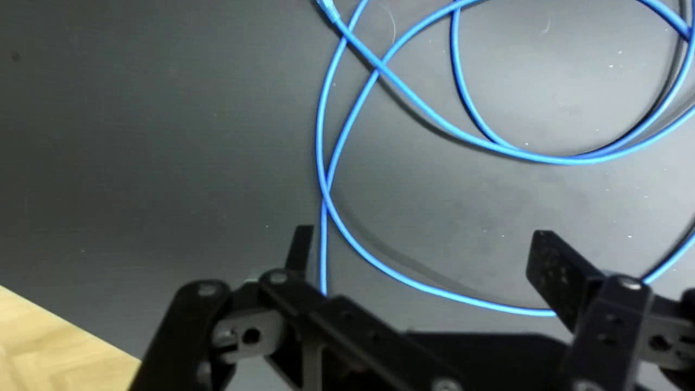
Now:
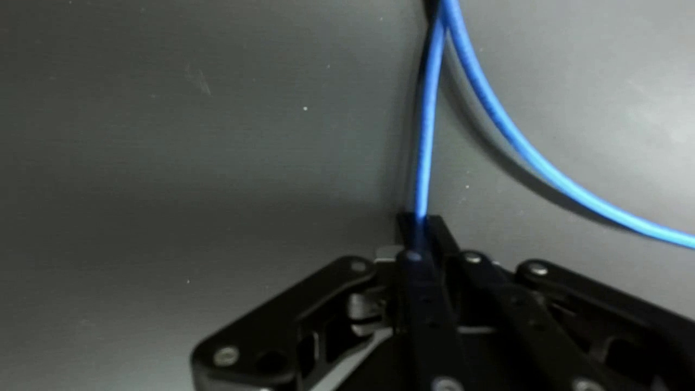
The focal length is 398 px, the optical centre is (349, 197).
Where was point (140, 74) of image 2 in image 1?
[202, 210]
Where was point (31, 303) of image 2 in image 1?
[144, 304]
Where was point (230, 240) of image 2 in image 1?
[235, 281]
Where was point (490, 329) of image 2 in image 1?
on the gripper
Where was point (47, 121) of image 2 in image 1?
[162, 227]
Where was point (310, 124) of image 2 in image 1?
[272, 233]
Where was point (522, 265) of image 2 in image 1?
on the gripper
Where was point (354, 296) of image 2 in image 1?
on the gripper
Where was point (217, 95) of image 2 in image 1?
[233, 219]
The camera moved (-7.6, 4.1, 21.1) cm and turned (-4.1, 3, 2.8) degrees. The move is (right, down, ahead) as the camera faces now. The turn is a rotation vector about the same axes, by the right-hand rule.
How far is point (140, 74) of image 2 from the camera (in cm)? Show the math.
Same point in image 1: (202, 210)
Lens distortion: small
Corrected for the turn = (202, 210) rotated by (4.1, -3, -2.8) degrees = (178, 189)
Parallax in y = 189 - 74 = 115 px
Pixels from centre = 189 - 197 = -8 px
Depth = (focal length · move down - pixels from centre · move ahead) / parallax = (398 · 4.1 - (-8) · 21.1) / 115 = (1631.8 - (-168.8)) / 115 = 1800.6 / 115 = 15.7 cm
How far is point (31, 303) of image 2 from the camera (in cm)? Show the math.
Same point in image 1: (144, 304)
Lens distortion: small
Corrected for the turn = (144, 304) rotated by (4.1, -3, -2.8) degrees = (126, 287)
Parallax in x = 126 - 31 = 95 px
Pixels from centre = 126 - 349 = -223 px
Depth = (focal length · move right - pixels from centre · move ahead) / parallax = (398 · (-7.6) - (-223) · 21.1) / 95 = (-3024.8 - (-4705.3)) / 95 = 1680.5 / 95 = 17.7 cm
